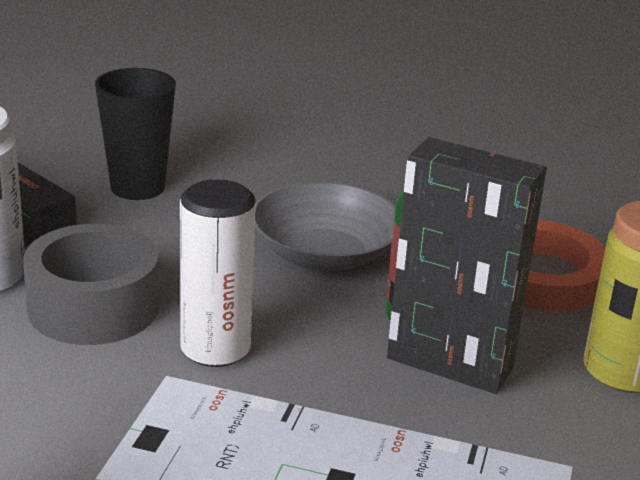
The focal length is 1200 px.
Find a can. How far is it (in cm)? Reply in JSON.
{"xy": [216, 271], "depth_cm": 84.7}
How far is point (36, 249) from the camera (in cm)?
93.3
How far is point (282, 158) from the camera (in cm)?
120.6
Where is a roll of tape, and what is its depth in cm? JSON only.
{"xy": [91, 302], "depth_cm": 89.0}
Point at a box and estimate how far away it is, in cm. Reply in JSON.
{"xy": [463, 262], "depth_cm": 84.6}
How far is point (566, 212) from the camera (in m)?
1.139
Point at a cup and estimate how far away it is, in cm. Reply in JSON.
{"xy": [136, 129], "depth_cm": 106.8}
